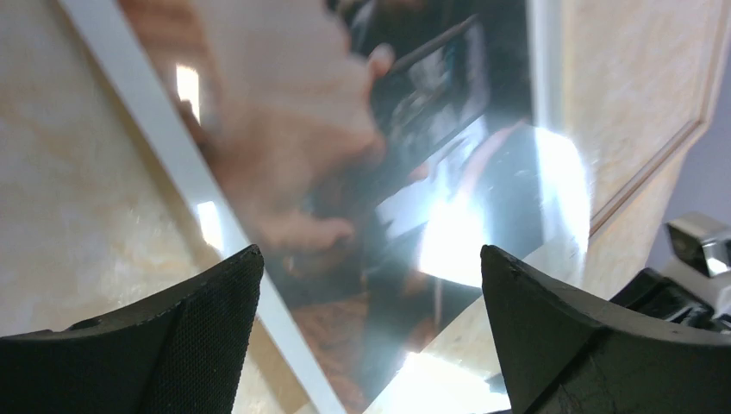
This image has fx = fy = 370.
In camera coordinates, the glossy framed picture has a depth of 236 millimeters.
